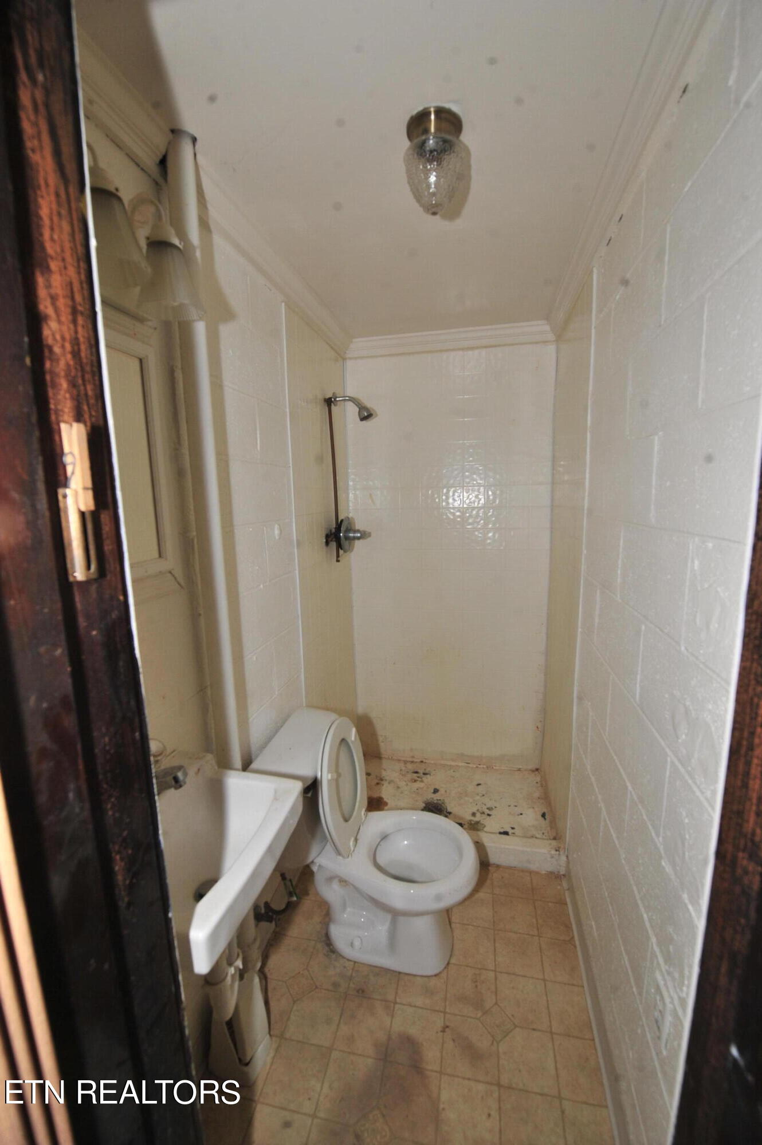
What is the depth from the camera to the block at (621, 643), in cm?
119.5
